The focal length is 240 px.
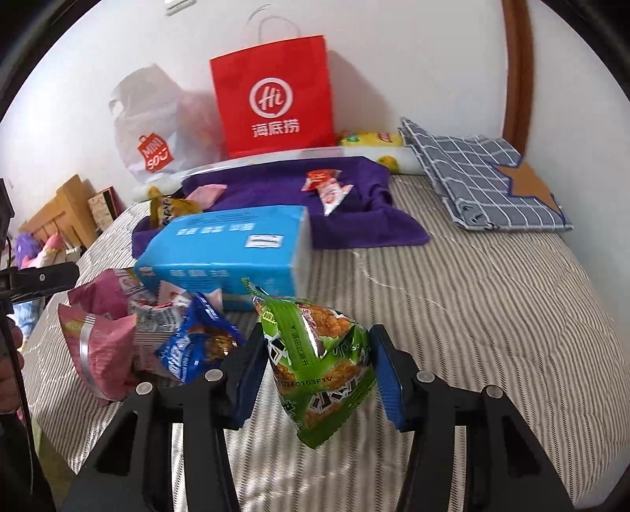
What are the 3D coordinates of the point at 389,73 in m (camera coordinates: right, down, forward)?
(0.151, -0.426, 0.392)

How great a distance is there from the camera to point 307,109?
380mm

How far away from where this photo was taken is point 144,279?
0.179 meters

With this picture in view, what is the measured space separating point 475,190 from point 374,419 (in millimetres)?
321

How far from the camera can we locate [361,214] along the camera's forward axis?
230mm

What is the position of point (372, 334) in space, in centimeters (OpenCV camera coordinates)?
(2.4, 3.1, 10.7)

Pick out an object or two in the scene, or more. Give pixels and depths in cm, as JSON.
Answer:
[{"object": "folded checked cloth", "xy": [472, 177], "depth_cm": 31.5}, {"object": "blue packet", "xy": [197, 338], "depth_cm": 14.4}, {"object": "green snack packet", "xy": [319, 354], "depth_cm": 8.9}]

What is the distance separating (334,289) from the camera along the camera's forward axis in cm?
21.1

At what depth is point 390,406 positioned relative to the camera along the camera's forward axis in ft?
0.236

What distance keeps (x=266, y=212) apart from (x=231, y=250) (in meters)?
0.052

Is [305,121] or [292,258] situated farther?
[305,121]

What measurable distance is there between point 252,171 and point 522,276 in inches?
17.25

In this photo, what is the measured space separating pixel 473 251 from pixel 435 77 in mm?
447

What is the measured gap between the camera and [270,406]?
0.452ft

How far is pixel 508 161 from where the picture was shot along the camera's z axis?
339mm

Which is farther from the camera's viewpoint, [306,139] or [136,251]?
[306,139]

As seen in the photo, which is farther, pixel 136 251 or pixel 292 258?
pixel 136 251

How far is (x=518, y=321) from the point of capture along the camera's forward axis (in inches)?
6.27
